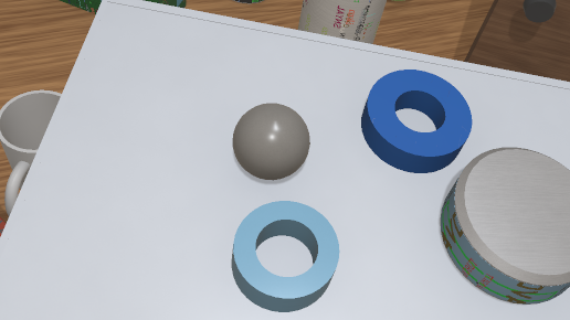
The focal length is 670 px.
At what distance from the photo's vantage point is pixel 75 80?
40.8 centimetres

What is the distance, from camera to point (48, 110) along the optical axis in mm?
628

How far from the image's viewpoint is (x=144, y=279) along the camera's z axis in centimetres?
34.6

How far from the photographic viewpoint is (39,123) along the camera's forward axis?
2.097ft

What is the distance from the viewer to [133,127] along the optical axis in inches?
15.53

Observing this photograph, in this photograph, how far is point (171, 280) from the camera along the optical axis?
0.35 m

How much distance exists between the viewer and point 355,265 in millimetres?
362
